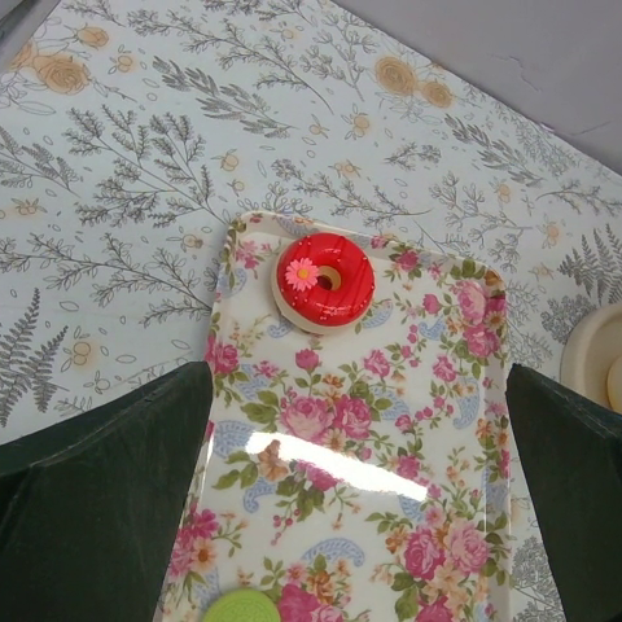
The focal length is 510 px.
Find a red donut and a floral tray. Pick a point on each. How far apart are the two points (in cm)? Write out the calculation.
Red donut: pixel (324, 279), depth ≈ 33.0 cm
Floral tray: pixel (350, 493), depth ≈ 32.2 cm
Gap across the image ≈ 13.7 cm
Depth gap = 33.0 - 32.2 = 0.8 cm
Distance = sqrt(gap across the image^2 + depth gap^2) = sqrt(13.7^2 + 0.8^2) = 13.7 cm
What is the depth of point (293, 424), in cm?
32.1
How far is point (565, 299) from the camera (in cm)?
43.8
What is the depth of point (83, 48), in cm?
34.5
